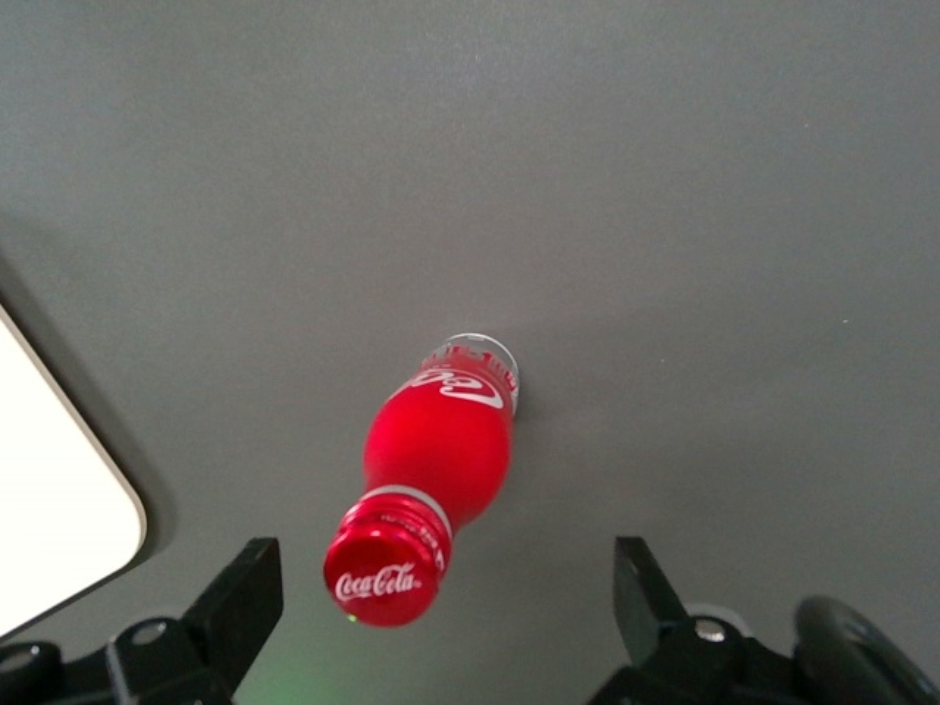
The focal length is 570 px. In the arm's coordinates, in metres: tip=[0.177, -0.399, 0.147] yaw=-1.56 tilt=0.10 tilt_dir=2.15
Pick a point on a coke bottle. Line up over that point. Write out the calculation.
Coke bottle: pixel (385, 576)
Going straight down, the gripper lands at: (441, 547)
Offset right in the image ≈ -0.008 m
Offset up in the image ≈ 0.009 m (as if seen from straight overhead; perspective puts the point's pixel below the landing spot)
Image right, in the arm's axes = (cos(yaw), sin(yaw)) = (cos(-1.56), sin(-1.56)) = (0.011, -1.000)
Image up, in the arm's axes = (-sin(yaw), cos(yaw)) = (1.000, 0.011)
Move = offset right × image right + offset up × image up = -0.008 × (0.011, -1.000) + 0.009 × (1.000, 0.011) = (0.009, 0.008) m
New position = tip + move = (0.177, -0.399) + (0.009, 0.008) = (0.186, -0.391) m
Distance to move = √(0.009² + 0.008²) = 0.012 m
Already lined up (within 0.02 m)? 0.012 < 0.02, so yes
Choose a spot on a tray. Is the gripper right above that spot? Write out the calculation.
Tray: pixel (52, 485)
Going straight down, the gripper lands at: (441, 547)
Offset right in the image ≈ -0.262 m
Offset up in the image ≈ -0.053 m (as if seen from straight overhead; perspective puts the point's pixel above the landing spot)
Image right, in the arm's axes = (cos(yaw), sin(yaw)) = (cos(-1.56), sin(-1.56)) = (0.011, -1.000)
Image up, in the arm's axes = (-sin(yaw), cos(yaw)) = (1.000, 0.011)
Move = offset right × image right + offset up × image up = -0.262 × (0.011, -1.000) + (-0.053) × (1.000, 0.011) = (-0.056, 0.261) m
New position = tip + move = (0.177, -0.399) + (-0.056, 0.261) = (0.121, -0.138) m
Distance to move = √((-0.056)² + 0.261²) = 0.267 m
Lined up (within 0.02 m)? 0.267 ≥ 0.02, so no
